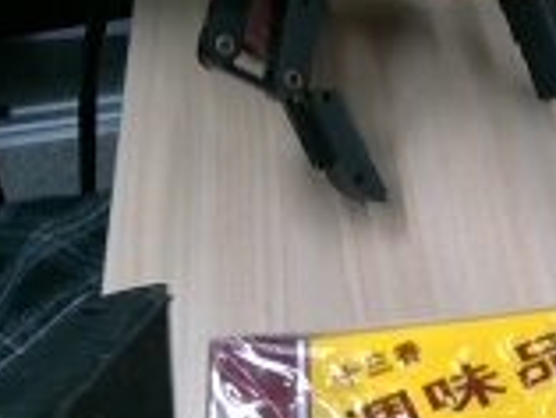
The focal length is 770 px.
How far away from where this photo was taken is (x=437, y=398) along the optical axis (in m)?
0.079

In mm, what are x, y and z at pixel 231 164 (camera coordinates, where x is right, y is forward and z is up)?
(-15, 284, 16)

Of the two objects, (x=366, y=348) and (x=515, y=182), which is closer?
(x=366, y=348)

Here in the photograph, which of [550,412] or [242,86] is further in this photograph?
[242,86]

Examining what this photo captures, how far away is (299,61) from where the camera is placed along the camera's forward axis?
0.234m

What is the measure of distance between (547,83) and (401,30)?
7.4 cm

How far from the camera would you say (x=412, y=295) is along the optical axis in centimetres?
23.5

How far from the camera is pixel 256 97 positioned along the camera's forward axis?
0.306 metres

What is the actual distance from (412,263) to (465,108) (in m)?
0.075

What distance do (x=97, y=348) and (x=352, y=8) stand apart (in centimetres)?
27.7

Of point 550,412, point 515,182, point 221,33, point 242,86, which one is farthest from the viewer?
point 242,86

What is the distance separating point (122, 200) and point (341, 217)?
79 mm

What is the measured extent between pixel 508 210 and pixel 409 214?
0.033 metres

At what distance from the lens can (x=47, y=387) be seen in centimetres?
7.3

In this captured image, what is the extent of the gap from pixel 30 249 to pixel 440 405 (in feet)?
0.919

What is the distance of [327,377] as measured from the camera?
83 mm

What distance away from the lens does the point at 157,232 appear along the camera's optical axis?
10.62 inches

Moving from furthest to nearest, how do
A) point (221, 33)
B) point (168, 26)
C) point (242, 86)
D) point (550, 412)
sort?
point (168, 26)
point (242, 86)
point (221, 33)
point (550, 412)

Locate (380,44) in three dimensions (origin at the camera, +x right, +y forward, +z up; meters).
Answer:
(0.043, 0.316, 0.066)

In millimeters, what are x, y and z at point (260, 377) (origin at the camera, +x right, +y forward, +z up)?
(-2, 85, -19)

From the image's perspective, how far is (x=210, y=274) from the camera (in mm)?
254

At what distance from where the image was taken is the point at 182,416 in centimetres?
22.2

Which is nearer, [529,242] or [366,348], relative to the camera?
[366,348]
